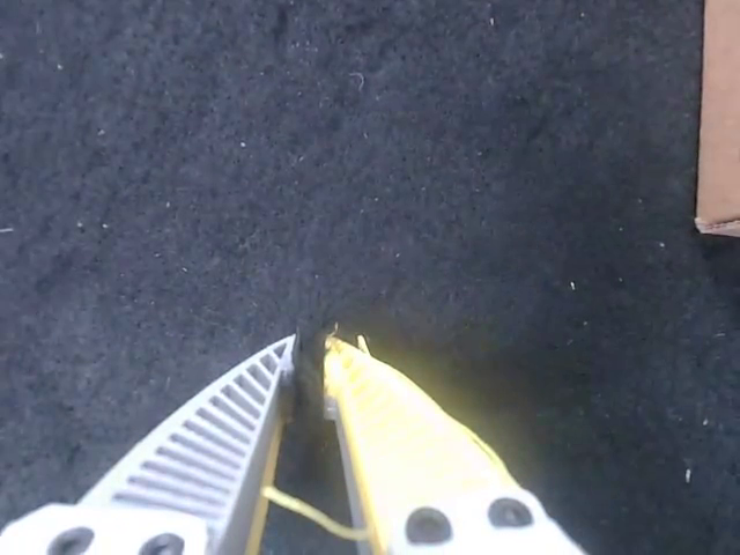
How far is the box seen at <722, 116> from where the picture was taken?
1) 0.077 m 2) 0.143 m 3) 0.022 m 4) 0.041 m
2) 0.143 m
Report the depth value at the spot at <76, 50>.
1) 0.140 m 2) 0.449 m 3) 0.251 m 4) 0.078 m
1) 0.140 m
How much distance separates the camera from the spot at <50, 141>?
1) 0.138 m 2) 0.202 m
1) 0.138 m
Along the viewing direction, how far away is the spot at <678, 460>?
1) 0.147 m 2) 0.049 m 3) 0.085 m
1) 0.147 m
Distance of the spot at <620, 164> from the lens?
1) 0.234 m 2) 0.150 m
2) 0.150 m
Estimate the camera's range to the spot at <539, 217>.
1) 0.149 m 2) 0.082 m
1) 0.149 m
